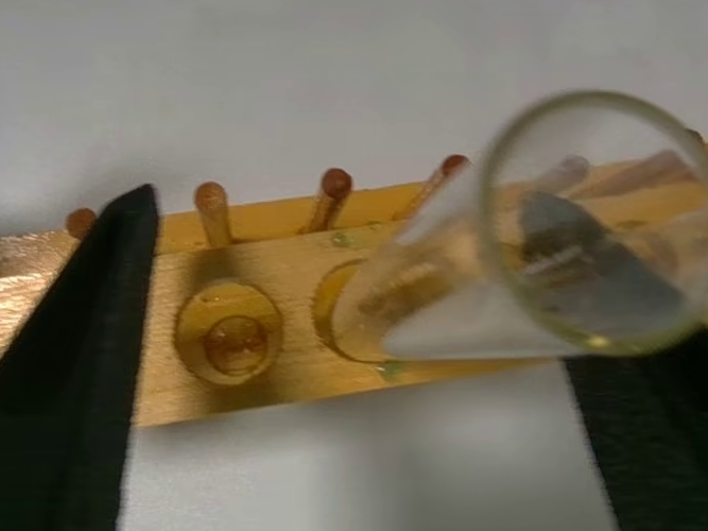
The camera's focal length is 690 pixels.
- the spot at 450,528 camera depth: 22 cm
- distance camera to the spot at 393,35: 25 cm
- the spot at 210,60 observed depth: 24 cm
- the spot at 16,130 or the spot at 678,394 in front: The spot at 678,394
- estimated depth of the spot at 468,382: 23 cm
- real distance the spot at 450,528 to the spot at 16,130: 20 cm
